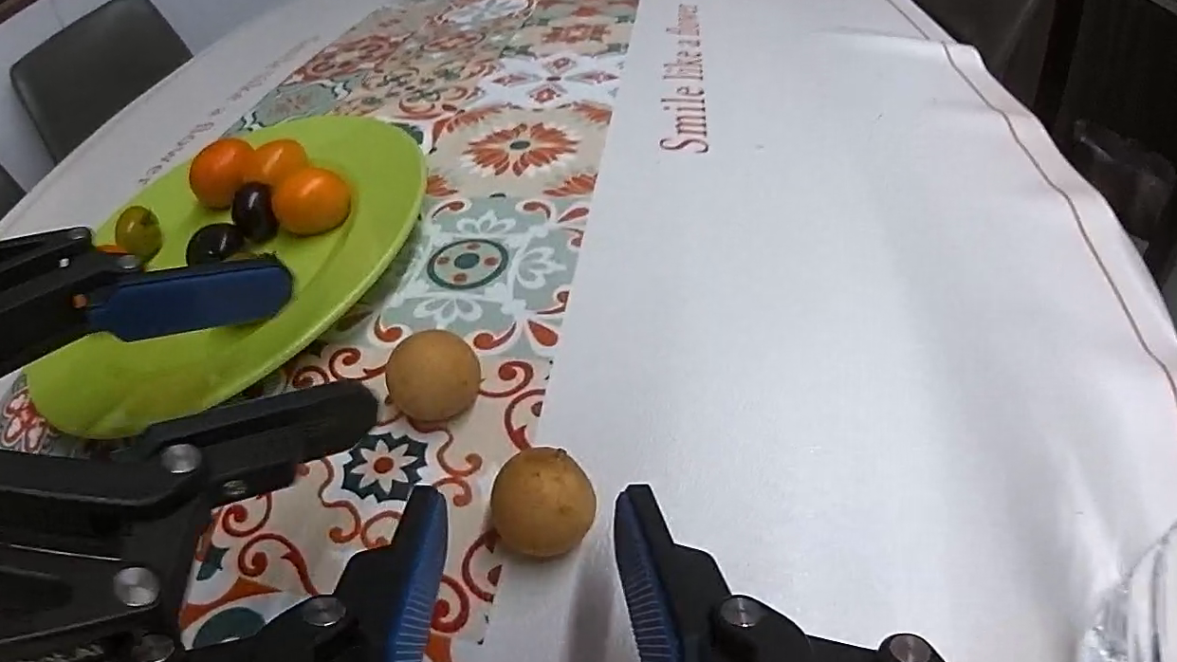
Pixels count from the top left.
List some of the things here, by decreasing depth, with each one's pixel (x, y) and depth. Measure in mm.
orange cherry tomato: [221, 166]; 264 mm
orange cherry tomato: [273, 161]; 260 mm
dark purple fruit: [250, 210]; 236 mm
orange cherry tomato: [312, 200]; 234 mm
round brown fruit: [432, 376]; 163 mm
round brown fruit: [542, 504]; 130 mm

